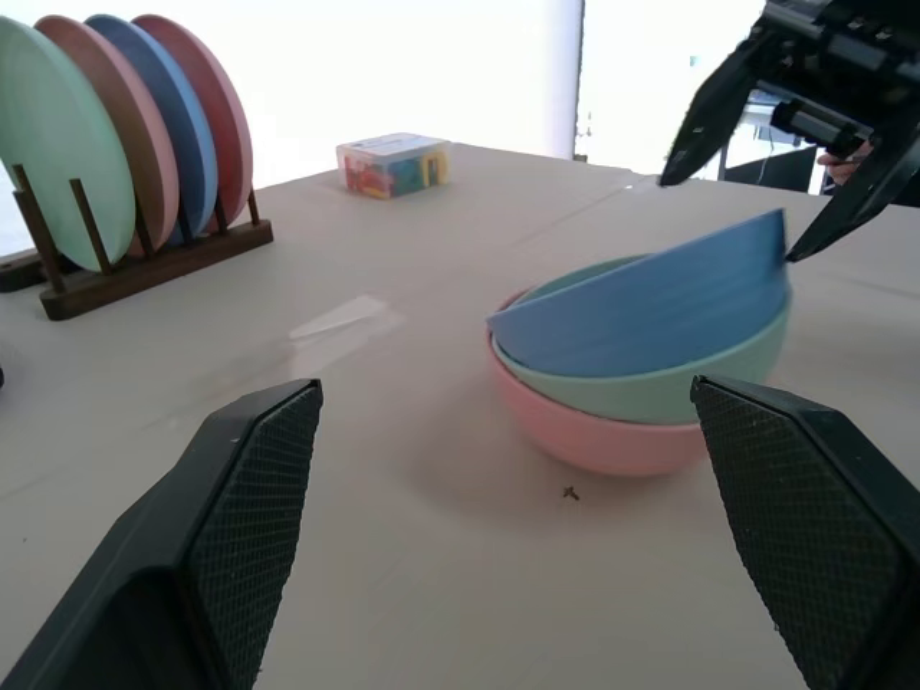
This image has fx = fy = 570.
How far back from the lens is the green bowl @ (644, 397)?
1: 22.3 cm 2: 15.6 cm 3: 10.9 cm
1: 22.3 cm

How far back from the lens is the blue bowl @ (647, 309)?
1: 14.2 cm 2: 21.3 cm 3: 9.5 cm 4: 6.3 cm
2: 21.3 cm

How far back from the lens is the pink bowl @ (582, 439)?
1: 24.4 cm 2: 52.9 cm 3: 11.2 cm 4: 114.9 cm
1: 24.4 cm

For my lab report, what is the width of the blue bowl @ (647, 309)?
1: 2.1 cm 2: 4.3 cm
2: 4.3 cm

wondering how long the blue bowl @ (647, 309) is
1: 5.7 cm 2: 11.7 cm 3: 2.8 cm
2: 11.7 cm

